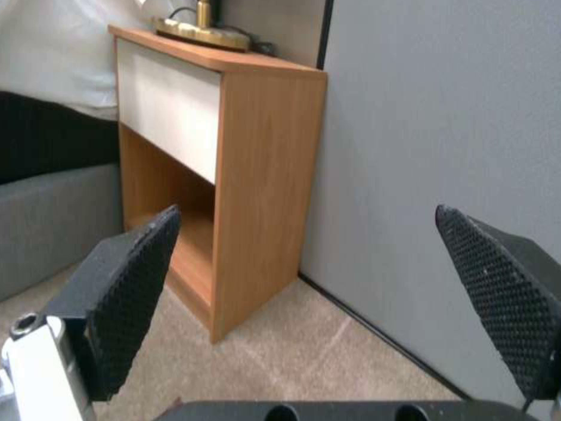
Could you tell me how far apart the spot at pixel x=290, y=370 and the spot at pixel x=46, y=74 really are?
672 millimetres.

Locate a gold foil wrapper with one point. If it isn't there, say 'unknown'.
unknown

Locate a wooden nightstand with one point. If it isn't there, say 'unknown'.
x=264, y=145

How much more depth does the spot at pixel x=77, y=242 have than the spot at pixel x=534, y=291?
639 millimetres.

